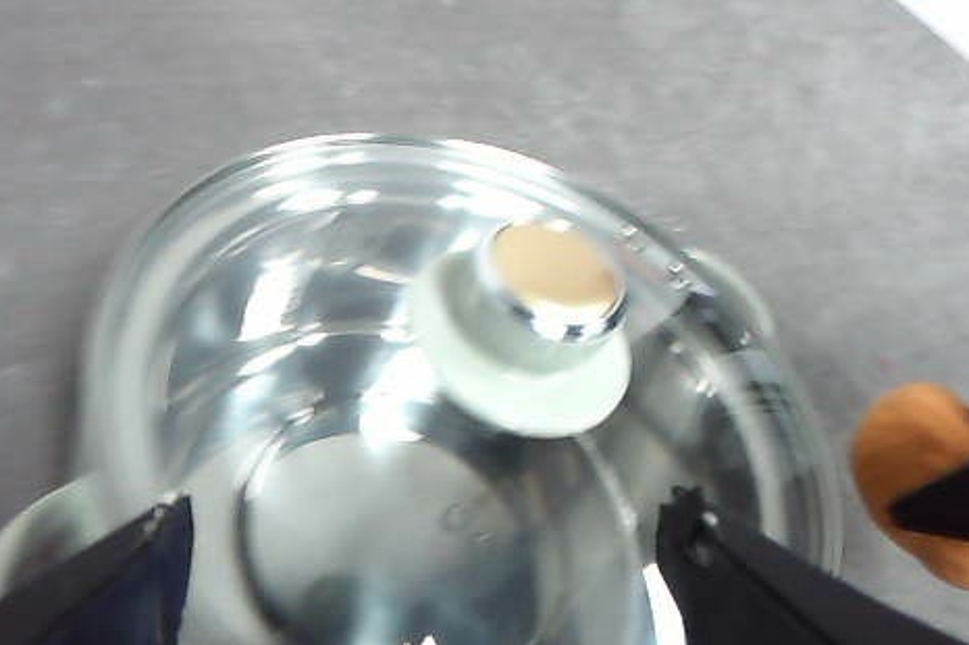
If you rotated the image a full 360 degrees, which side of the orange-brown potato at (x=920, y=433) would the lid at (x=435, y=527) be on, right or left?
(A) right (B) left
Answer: (B)
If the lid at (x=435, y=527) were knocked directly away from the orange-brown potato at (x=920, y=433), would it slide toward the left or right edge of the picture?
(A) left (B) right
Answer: (A)
